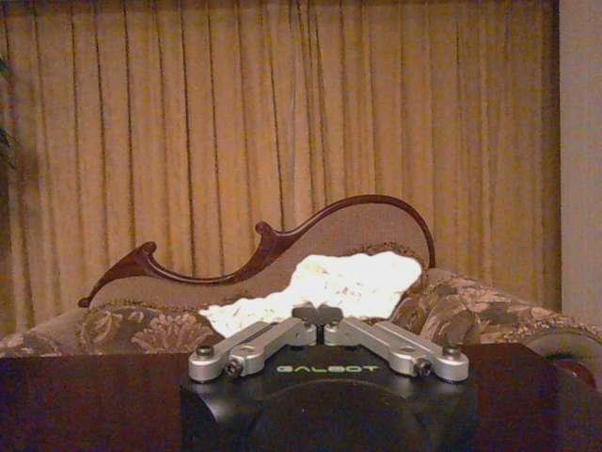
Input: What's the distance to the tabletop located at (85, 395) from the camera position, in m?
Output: 0.471
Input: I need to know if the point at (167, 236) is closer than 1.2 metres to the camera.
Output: no
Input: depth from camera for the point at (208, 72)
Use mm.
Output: 2242
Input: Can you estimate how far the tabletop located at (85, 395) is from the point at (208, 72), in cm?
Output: 213.8
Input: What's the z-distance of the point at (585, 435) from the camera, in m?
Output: 0.359
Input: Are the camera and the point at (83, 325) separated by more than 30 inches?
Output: yes
